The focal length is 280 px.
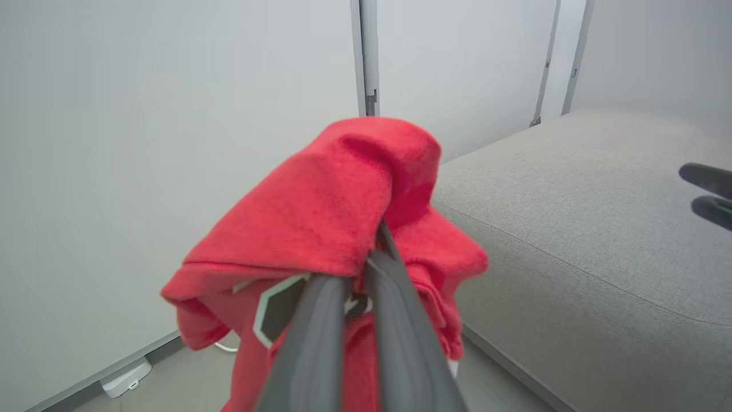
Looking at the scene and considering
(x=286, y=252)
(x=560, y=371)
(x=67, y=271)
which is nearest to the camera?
(x=286, y=252)

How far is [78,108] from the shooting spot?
1.383ft

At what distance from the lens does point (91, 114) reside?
43.5cm

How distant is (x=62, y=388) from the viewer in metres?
0.526

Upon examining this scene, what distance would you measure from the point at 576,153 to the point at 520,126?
2.623 ft

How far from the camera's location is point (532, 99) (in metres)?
1.303

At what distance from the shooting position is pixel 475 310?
0.511 meters

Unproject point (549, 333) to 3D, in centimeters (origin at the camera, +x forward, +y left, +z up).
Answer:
(40.0, -26.7, -19.8)

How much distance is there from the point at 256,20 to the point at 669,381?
828 millimetres

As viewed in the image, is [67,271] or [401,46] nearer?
[67,271]

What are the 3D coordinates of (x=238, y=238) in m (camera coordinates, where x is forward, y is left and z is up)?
(0.083, 0.038, -0.012)

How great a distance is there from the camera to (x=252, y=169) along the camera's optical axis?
63.6 cm

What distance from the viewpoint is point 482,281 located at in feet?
1.571

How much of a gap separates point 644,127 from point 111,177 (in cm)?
124.1

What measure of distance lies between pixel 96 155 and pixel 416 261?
23.72 inches

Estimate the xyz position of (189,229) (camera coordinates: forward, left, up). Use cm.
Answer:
(59.2, 37.8, -6.9)

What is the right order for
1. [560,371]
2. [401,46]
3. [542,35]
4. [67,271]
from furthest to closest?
[542,35], [401,46], [67,271], [560,371]

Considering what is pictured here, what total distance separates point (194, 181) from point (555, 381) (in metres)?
0.730

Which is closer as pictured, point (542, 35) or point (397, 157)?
point (397, 157)

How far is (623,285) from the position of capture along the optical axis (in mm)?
337

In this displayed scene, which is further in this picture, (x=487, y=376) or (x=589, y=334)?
(x=487, y=376)

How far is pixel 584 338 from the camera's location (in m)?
0.360

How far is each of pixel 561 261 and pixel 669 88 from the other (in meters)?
1.075
